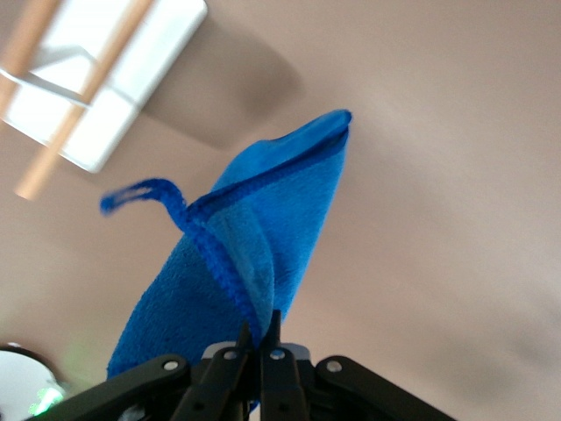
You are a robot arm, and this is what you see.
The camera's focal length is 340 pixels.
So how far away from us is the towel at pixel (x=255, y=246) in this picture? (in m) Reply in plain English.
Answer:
I'd say 0.155 m.
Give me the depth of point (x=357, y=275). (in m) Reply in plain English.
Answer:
Estimated at 0.569 m.
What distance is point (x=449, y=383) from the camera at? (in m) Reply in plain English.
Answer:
Approximately 0.784 m.
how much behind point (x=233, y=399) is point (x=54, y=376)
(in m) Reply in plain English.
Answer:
It's 0.516 m farther away.
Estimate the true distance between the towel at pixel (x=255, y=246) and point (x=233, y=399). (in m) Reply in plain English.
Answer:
Somewhere around 0.069 m.
